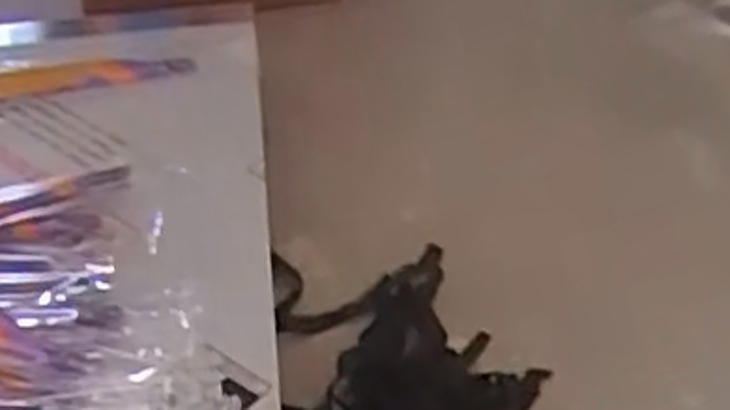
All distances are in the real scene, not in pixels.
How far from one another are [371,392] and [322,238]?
213 millimetres

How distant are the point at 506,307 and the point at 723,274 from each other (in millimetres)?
250

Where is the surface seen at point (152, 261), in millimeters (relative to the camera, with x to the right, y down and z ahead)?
(-227, 60, 1261)

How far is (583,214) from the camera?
1434 mm

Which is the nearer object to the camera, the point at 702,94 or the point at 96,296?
the point at 96,296

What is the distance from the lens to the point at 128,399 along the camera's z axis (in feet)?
3.665

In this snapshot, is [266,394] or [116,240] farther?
[116,240]

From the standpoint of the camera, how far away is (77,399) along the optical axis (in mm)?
1115

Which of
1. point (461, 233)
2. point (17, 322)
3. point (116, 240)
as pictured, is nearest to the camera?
point (17, 322)

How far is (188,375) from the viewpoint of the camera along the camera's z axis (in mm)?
1136

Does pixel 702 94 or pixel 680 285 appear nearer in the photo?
pixel 680 285

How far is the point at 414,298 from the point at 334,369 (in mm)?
131

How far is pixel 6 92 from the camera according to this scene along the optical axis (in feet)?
4.698

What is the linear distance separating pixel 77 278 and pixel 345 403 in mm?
307

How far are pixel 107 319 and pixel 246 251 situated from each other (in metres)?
0.198

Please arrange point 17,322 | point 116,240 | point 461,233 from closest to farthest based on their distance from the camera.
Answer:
point 17,322, point 116,240, point 461,233

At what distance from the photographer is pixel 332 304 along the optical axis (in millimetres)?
1398

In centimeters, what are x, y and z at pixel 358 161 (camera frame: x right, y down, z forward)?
(-0.8, -5.1, 141.6)

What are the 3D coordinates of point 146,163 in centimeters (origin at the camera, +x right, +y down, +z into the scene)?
(-24.8, -4.7, 134.7)

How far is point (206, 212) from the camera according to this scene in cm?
131.5

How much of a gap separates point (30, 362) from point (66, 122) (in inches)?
14.80

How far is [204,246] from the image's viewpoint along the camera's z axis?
1295mm

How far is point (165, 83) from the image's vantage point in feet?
4.825
